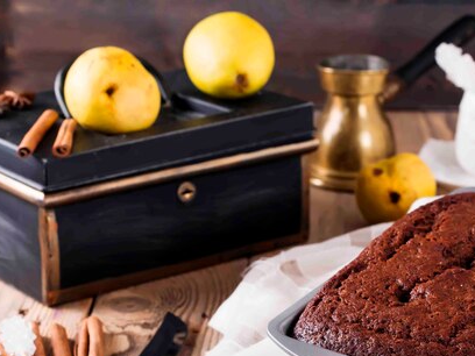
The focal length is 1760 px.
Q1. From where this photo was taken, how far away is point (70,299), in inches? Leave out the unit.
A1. 46.9

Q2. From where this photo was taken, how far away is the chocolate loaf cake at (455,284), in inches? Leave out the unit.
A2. 39.8

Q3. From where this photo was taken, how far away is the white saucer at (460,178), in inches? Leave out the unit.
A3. 54.8

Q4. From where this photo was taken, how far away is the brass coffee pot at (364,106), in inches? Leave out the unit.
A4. 55.1

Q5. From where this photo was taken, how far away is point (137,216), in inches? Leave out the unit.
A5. 47.3

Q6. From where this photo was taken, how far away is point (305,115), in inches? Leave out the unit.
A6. 49.8

